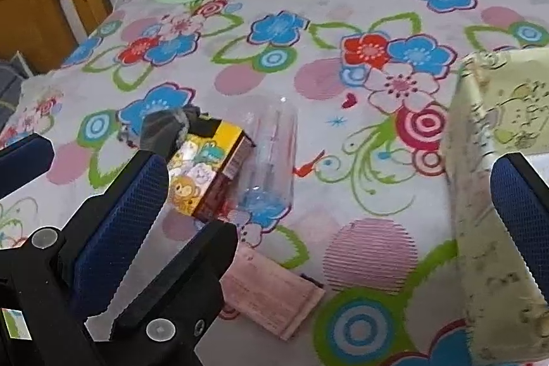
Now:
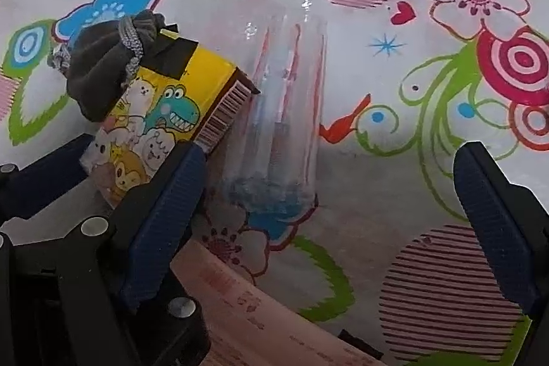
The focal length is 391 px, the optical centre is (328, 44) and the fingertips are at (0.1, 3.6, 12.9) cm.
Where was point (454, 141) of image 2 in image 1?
[373, 173]
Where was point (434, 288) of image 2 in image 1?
[356, 252]
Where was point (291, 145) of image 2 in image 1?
[276, 176]
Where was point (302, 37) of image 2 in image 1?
[281, 117]
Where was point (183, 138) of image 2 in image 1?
[217, 167]
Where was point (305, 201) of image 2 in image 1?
[284, 207]
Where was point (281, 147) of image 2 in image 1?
[270, 177]
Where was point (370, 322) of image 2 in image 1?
[317, 269]
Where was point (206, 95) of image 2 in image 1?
[229, 145]
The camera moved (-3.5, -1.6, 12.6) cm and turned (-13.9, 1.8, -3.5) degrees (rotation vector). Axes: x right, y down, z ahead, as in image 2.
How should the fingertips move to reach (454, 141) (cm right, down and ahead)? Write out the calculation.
Same point in image 1: (373, 173)
Lens distortion: small
Corrected for the turn = (373, 173) rotated by (13.9, -1.8, 3.5) degrees = (354, 76)
Parallax in x = 354 - 454 = -100 px
Pixels from centre = 354 - 328 = 26 px
Depth = (focal length * move right - pixels from centre * move ahead) / parallax = (391 * (-3.5) - 26 * 12.6) / (-100) = (-1368.5 - 327.6) / (-100) = -1696.1 / (-100) = 17.0 cm
Right of the camera ≈ 5.8 cm
Down from the camera ≈ 4.5 cm
Offset = (right, down, depth) - fingertips = (5.8, 4.5, 17.0) - (0.1, 3.6, 12.9) = (5.7, 0.9, 4.1) cm
Between the fingers? no
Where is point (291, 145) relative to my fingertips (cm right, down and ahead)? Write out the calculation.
Same point in image 1: (276, 176)
Lens distortion: too large to triangulate
Depth ≈ 14.6 cm
Right of the camera = (x - centre x) * depth / focal length = (291 - 328) * 14.6 / 391 = -1.4 cm
Down from the camera = (y - centre y) * depth / focal length = (145 - 44) * 14.6 / 391 = 3.8 cm
Offset = (right, down, depth) - fingertips = (-1.4, 3.8, 14.6) - (0.1, 3.6, 12.9) = (-1.5, 0.2, 1.7) cm
Between the fingers? no
